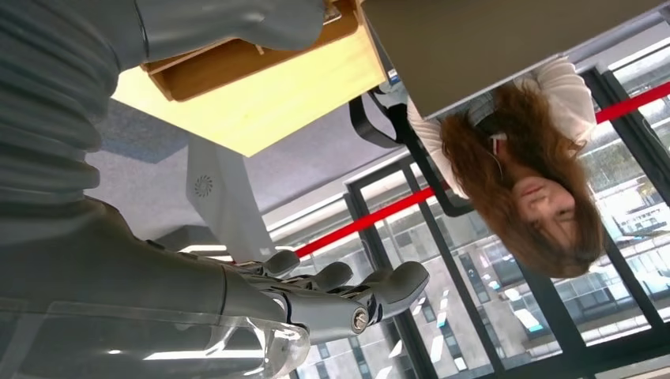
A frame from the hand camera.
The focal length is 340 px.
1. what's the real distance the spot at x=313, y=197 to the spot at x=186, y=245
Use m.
Best guess: 1.380m.
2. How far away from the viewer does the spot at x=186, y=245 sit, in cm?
Estimated at 320.4cm.
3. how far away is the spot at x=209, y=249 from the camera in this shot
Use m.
3.346m.
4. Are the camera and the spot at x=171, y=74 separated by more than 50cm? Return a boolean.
False
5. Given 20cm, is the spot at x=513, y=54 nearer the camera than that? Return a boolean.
False
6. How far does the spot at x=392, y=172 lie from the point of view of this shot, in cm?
380.1cm.
